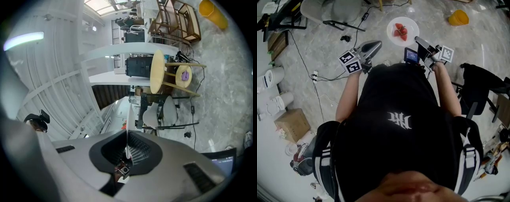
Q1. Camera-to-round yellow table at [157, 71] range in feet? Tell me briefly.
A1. Looks like 1.9 feet.

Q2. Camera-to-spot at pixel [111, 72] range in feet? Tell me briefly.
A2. Looks like 10.9 feet.

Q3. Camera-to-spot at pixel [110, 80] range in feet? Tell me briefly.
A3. Looks like 6.1 feet.

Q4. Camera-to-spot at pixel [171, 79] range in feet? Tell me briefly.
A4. Looks like 3.8 feet.

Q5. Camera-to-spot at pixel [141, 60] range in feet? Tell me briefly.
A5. Looks like 4.5 feet.

